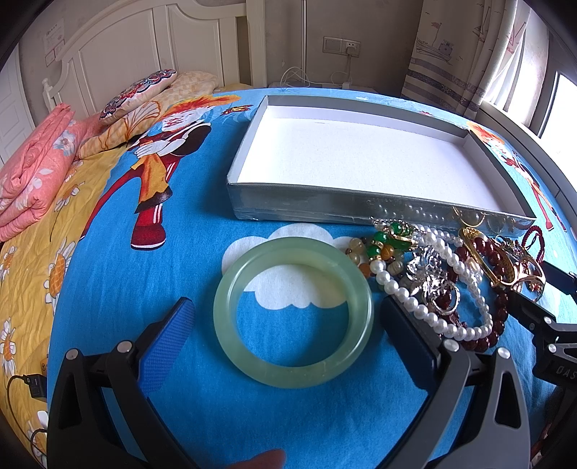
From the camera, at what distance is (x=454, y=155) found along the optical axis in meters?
0.211

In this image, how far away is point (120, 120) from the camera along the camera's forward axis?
1.848 ft

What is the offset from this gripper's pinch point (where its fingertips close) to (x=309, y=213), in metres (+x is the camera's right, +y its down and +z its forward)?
(0.014, -0.050, 0.008)

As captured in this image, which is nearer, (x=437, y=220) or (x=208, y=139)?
(x=437, y=220)

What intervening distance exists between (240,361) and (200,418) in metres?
0.042

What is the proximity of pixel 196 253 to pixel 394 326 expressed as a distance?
121 mm

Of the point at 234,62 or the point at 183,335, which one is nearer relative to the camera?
the point at 183,335

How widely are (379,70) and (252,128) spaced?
1064 millimetres

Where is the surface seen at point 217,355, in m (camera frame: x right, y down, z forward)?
(-0.036, 0.060, 0.098)

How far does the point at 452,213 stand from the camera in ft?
0.408

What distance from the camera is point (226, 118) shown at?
10.06 inches

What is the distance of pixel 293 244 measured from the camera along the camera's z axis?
0.394 ft

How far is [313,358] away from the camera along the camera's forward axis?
0.098m

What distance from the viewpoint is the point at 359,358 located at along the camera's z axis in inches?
3.81

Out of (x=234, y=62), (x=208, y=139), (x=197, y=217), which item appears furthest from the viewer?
(x=234, y=62)

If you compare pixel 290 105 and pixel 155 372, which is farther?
pixel 290 105

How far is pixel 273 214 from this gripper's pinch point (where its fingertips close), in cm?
5.1

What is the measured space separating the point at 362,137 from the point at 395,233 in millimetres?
146

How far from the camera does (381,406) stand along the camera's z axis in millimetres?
80

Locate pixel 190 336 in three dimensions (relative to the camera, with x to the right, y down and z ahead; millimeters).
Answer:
(-52, 53, 103)

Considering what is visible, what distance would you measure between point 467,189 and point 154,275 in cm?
29.0

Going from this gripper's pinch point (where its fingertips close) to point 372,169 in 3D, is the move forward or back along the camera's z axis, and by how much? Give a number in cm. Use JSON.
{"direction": "forward", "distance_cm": 5.0}

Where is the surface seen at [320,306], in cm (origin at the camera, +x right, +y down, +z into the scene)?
(1.8, 3.7, 11.5)

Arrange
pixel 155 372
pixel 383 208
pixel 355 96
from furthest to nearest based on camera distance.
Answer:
pixel 355 96 > pixel 383 208 > pixel 155 372

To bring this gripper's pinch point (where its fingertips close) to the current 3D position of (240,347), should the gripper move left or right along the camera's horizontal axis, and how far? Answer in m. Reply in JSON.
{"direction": "left", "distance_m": 0.021}

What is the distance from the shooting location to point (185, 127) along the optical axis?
0.816ft

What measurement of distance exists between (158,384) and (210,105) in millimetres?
362
